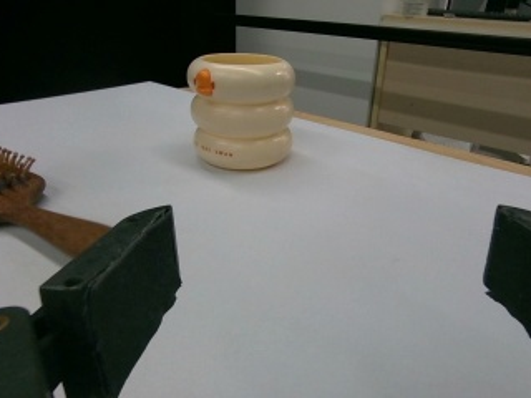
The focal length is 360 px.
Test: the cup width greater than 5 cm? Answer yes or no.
yes
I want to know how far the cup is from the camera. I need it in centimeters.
32.4 cm
